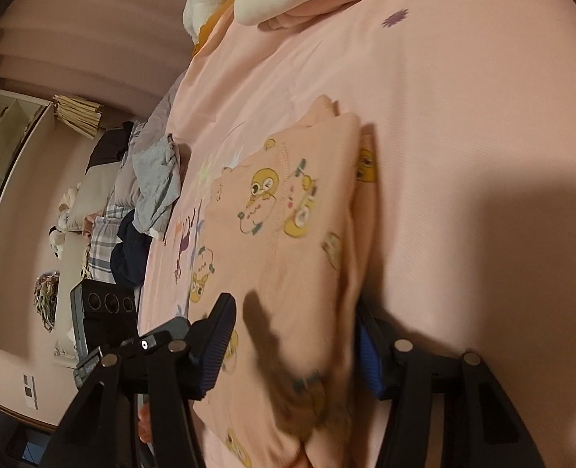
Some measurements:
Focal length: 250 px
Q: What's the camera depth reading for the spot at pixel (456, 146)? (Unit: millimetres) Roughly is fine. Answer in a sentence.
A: The camera is separated from the spot at pixel (456, 146) by 79 millimeters.
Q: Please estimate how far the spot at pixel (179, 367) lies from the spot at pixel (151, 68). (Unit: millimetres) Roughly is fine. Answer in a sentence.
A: The direct distance between the spot at pixel (179, 367) and the spot at pixel (151, 68) works out to 1531 millimeters.
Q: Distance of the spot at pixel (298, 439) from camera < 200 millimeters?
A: Yes.
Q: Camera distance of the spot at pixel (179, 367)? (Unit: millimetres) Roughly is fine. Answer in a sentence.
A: Seen from the camera, the spot at pixel (179, 367) lies at a depth of 66 millimeters.
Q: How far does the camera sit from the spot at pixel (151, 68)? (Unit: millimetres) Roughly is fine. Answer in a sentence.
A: The spot at pixel (151, 68) has a depth from the camera of 982 millimeters.
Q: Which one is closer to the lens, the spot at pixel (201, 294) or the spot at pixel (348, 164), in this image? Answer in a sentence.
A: Of the spot at pixel (201, 294) and the spot at pixel (348, 164), the shallower in depth is the spot at pixel (348, 164).
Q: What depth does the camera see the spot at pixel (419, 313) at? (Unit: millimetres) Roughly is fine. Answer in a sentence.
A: From where the picture was taken, the spot at pixel (419, 313) is about 80 millimeters away.
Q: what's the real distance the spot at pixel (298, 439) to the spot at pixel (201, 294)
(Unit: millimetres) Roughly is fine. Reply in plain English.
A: Straight-line distance, the spot at pixel (298, 439) to the spot at pixel (201, 294): 142 millimeters.
